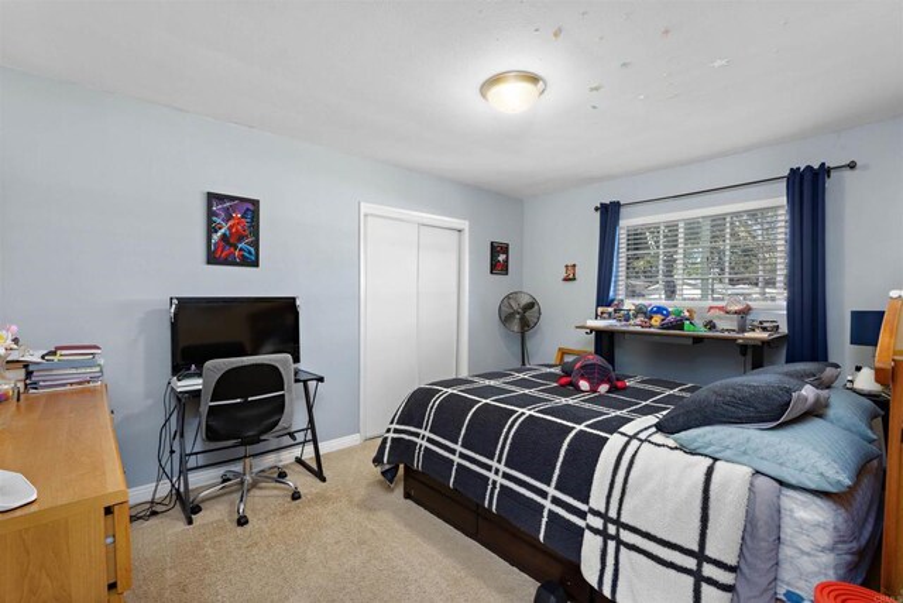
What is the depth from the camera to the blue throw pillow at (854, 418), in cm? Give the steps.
Edges: (823, 411), (878, 439)
True span parallel to the image plane ≈ 24.7 cm
Apparent span = √((878 - 823)² + (439 - 411)²) = 62 px
Focal length ≈ 420 px
Depth = focal length · true span / apparent span = 420 · 24.7 / 62 = 167.3 cm
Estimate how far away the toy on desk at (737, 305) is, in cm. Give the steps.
Edges: (723, 307), (752, 307)
True span parallel to the image plane ≈ 22.1 cm
Apparent span = 752 - 723 = 29 px
Depth = focal length · true span / apparent span = 420 · 22.1 / 29 = 320.1 cm
